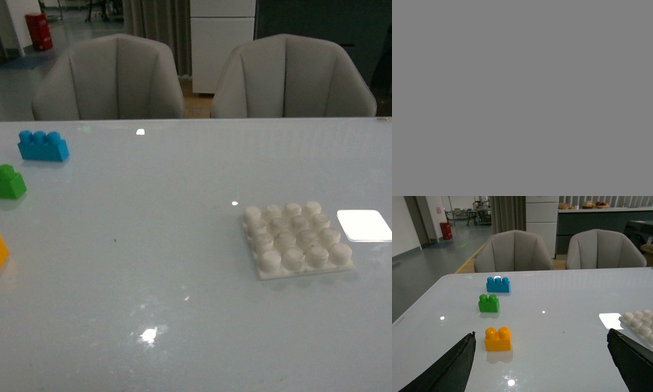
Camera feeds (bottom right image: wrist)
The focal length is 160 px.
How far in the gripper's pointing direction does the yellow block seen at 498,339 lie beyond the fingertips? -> 21.3 cm
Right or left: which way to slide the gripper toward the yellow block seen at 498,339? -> Left
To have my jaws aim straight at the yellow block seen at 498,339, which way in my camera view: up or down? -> Down
